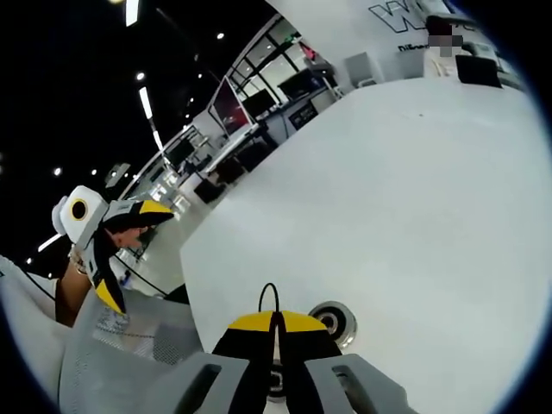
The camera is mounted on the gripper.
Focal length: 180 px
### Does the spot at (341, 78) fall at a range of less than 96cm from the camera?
no

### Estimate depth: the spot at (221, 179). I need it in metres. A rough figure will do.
3.49m

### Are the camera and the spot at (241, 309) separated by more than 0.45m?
no

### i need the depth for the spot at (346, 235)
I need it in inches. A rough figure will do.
8in

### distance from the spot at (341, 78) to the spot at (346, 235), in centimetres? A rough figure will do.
227cm

